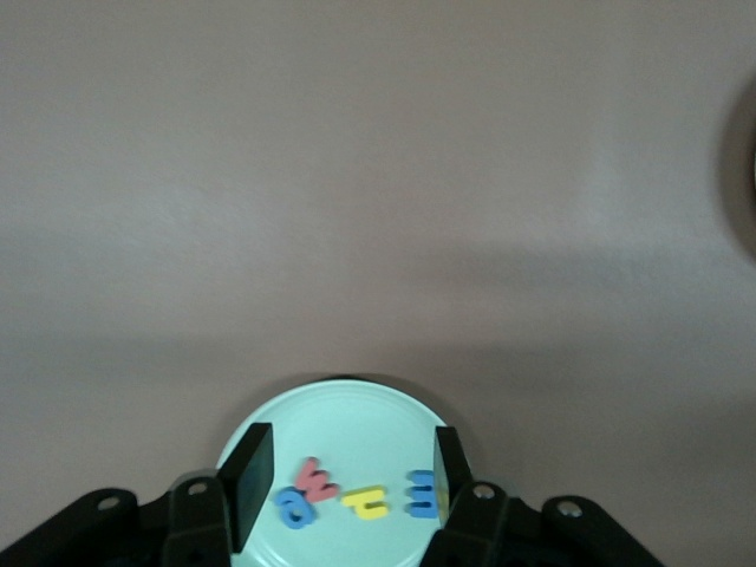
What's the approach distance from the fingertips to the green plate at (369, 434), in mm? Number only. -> 195
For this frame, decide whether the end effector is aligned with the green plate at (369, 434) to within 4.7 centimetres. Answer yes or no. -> No
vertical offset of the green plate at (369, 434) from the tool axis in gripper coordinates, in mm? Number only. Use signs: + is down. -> 71
